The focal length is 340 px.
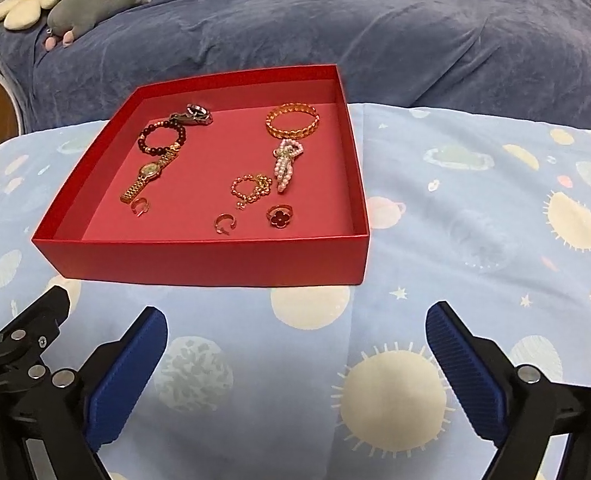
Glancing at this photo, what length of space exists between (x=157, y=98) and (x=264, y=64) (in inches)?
18.00

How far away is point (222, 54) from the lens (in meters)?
0.719

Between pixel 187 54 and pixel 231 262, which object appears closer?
pixel 231 262

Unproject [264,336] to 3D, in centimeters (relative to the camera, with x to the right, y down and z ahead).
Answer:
(-1.9, 5.9, 19.8)

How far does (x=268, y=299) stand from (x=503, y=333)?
156mm

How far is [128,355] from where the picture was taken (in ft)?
0.272

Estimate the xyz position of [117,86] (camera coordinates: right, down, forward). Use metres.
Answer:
(-0.514, -0.431, 0.791)

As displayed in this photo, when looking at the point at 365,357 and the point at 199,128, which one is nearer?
the point at 365,357

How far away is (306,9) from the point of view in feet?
2.173

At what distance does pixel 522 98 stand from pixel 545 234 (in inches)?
25.96

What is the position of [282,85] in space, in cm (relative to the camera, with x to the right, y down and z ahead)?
(-1.5, -17.0, 34.1)

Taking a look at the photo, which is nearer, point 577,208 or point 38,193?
point 577,208

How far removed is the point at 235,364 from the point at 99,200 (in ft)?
0.695

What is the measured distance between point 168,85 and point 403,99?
1.871 ft

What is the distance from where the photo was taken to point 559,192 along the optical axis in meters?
0.243

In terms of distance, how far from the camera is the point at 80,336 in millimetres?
199

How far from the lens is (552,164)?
0.892 ft

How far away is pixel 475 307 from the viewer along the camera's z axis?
193 mm

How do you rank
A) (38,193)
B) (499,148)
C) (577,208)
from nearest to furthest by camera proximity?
(577,208) → (499,148) → (38,193)

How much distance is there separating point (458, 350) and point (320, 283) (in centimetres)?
13.3

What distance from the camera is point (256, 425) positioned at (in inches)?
6.44

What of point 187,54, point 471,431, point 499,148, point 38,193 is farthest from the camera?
point 187,54

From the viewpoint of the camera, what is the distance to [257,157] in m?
0.306
